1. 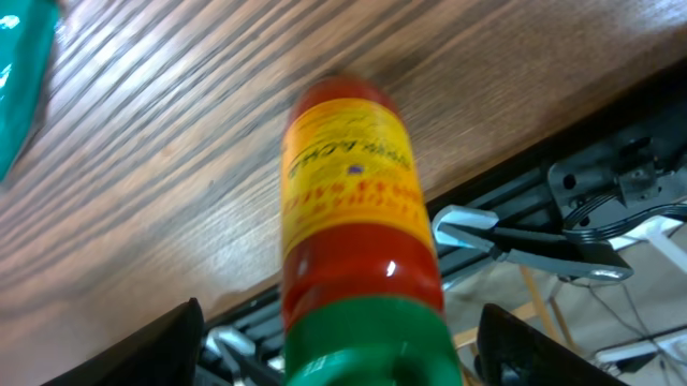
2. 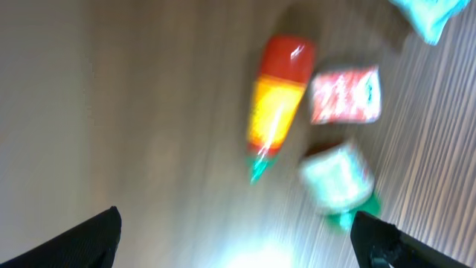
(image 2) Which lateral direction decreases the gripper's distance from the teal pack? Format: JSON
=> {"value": "right"}
